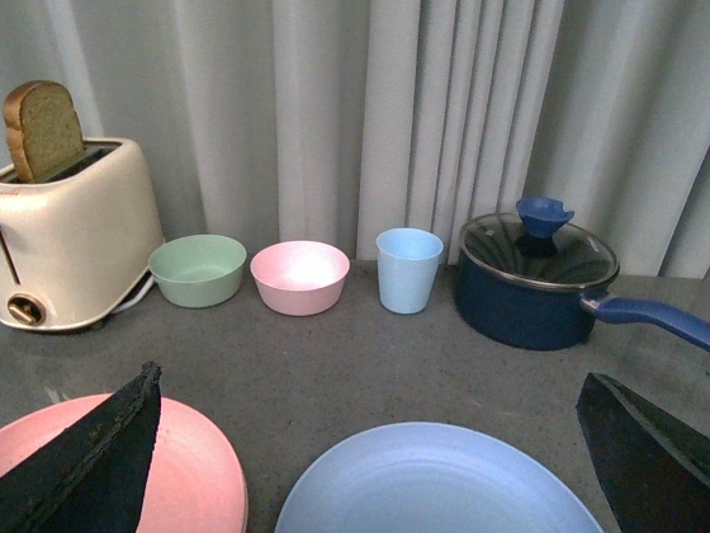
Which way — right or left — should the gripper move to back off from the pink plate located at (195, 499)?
Right.
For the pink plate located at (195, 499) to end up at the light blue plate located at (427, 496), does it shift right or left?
Right.
